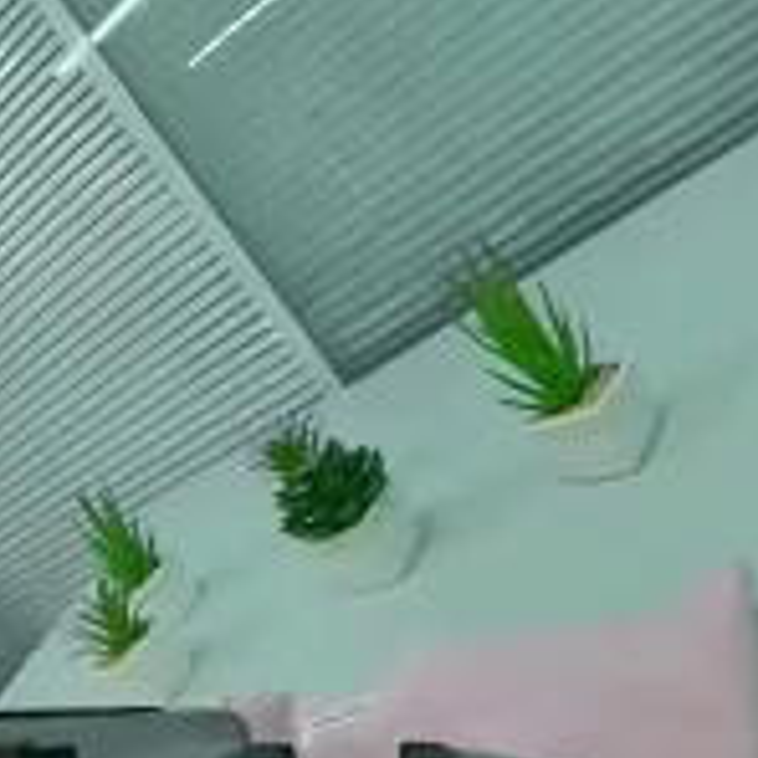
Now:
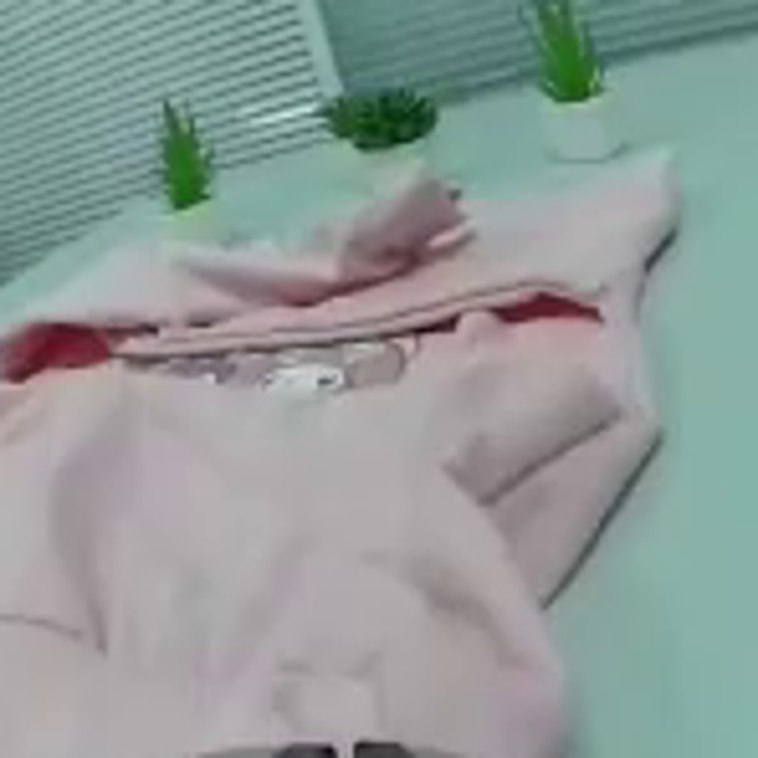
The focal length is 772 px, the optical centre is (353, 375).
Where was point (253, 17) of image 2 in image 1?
[207, 306]
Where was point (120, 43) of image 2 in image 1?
[75, 364]
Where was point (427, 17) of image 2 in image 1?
[384, 240]
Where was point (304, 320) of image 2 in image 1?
out of view
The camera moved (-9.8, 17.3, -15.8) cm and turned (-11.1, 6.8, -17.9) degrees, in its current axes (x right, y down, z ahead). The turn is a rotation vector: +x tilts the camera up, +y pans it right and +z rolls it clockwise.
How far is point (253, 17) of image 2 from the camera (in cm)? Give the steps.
In image 1: (207, 306)
Lens distortion: too large to triangulate
Depth by eye: about 109.7 cm
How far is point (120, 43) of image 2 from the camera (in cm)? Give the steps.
In image 1: (75, 364)
Lens distortion: too large to triangulate
Depth by eye: about 116.5 cm
